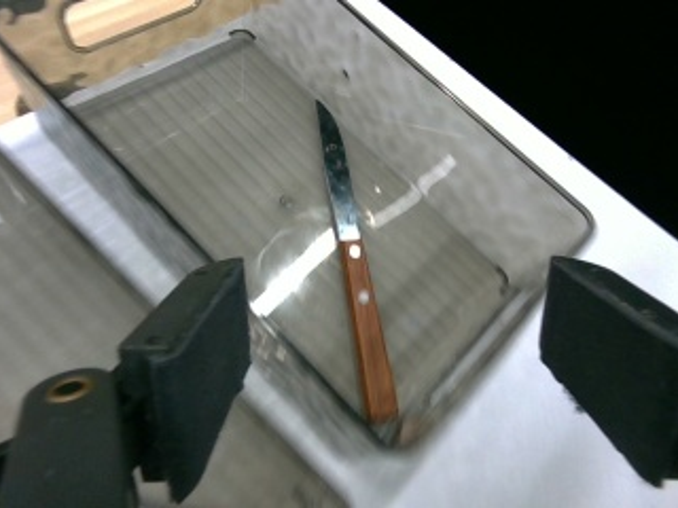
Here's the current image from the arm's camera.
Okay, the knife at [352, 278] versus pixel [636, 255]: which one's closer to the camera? I'd say the knife at [352, 278].
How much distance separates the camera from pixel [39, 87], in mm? Roughly 197 millimetres from the viewpoint.
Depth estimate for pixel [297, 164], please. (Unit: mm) Somewhere near 290 millimetres.
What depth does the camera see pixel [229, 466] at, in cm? Roughly 20.8 centimetres from the viewpoint.
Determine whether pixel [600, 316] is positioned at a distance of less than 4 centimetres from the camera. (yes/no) no
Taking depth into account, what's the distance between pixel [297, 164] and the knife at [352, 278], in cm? Just about 8.5 centimetres.
